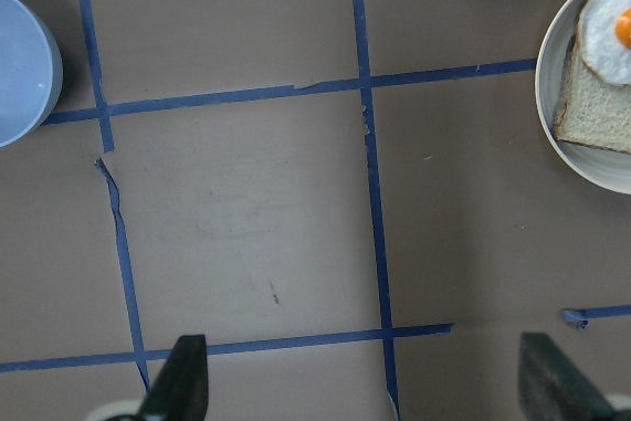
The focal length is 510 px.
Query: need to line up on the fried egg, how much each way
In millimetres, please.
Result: 235 millimeters to the right; 146 millimeters up
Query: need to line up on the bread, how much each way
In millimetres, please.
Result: 230 millimeters to the right; 66 millimeters up
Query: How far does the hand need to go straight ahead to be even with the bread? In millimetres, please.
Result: 288 millimeters
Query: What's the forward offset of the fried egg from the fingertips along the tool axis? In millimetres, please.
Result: 279 millimeters
